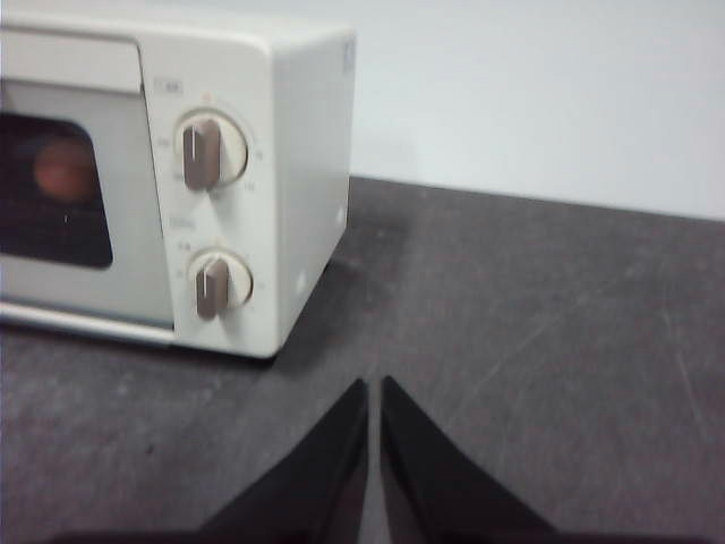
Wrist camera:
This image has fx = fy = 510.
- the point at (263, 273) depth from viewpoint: 28.1 centimeters
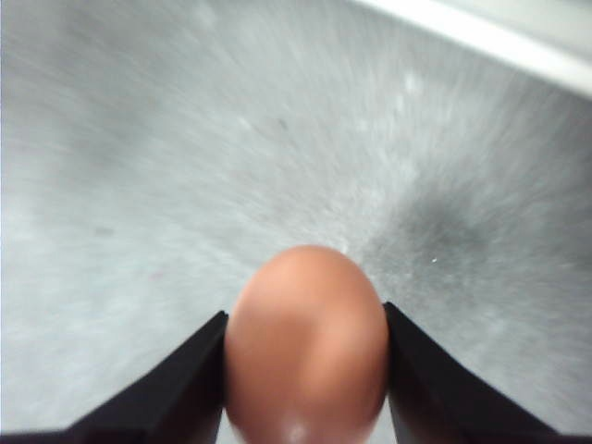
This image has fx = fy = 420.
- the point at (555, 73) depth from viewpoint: 18.9 centimeters
